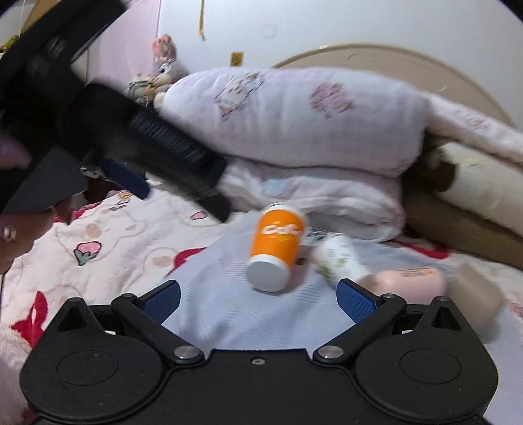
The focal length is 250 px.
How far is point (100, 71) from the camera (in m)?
1.464
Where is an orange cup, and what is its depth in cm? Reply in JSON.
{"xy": [278, 245], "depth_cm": 33.5}
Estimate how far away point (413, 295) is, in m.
0.267
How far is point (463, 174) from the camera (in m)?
0.380
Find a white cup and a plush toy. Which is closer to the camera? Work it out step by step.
White cup: pixel (342, 260), depth ≈ 31.8 cm
Plush toy: pixel (163, 65), depth ≈ 104.5 cm
Compare the depths: 31.8 < 104.5
Closer to the camera: white cup
